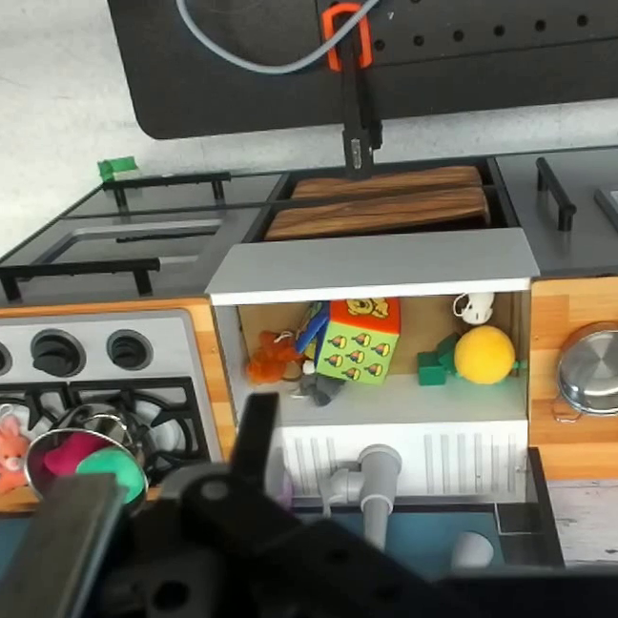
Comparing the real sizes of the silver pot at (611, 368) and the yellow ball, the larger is the silver pot.
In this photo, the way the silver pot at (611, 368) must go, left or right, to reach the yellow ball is left.
